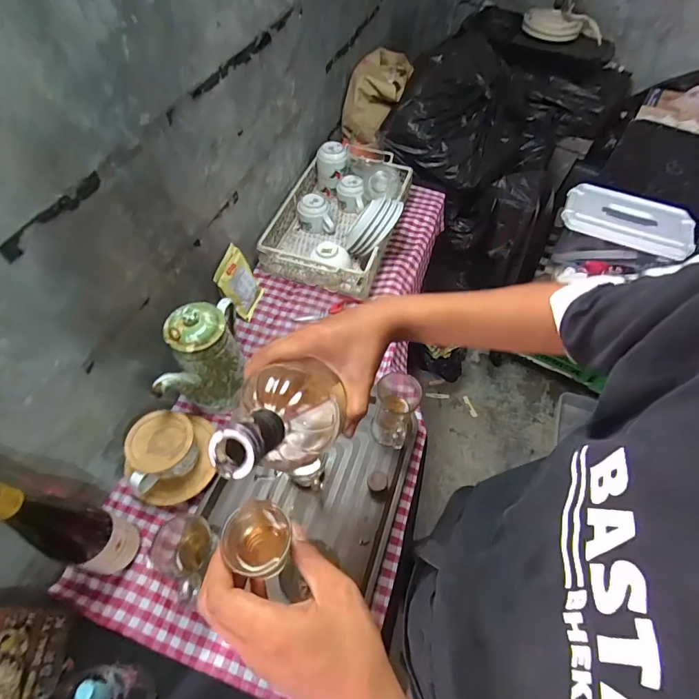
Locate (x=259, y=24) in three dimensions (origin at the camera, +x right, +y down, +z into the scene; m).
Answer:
(-0.150, -0.542, 0.682)

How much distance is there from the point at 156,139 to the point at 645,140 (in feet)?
4.890

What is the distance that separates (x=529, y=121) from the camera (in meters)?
1.387

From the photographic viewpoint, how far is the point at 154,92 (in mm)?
519

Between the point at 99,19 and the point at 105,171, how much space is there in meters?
0.148

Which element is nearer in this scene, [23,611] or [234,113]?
[23,611]

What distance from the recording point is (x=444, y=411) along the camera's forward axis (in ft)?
5.123

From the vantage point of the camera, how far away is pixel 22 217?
40.8 centimetres

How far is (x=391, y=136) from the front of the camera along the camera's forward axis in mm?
1057

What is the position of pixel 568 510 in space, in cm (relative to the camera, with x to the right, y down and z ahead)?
(15.0, 11.0, 28.1)

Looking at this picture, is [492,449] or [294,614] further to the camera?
[492,449]

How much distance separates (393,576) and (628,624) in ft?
1.612

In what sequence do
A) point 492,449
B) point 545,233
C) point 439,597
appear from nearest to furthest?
point 439,597 → point 545,233 → point 492,449

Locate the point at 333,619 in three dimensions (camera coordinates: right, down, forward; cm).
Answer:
(-1.0, 17.3, 26.2)

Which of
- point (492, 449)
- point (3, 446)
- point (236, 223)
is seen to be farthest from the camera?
point (492, 449)

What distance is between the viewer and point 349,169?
101.5 centimetres

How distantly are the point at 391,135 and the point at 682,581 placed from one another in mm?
1096

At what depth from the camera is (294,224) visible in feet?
3.287

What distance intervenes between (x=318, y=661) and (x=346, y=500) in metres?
0.445

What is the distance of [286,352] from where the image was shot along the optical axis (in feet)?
1.203

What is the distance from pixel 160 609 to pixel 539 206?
48.54 inches

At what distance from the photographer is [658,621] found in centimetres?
18.7

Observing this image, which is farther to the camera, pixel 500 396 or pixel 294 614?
pixel 500 396
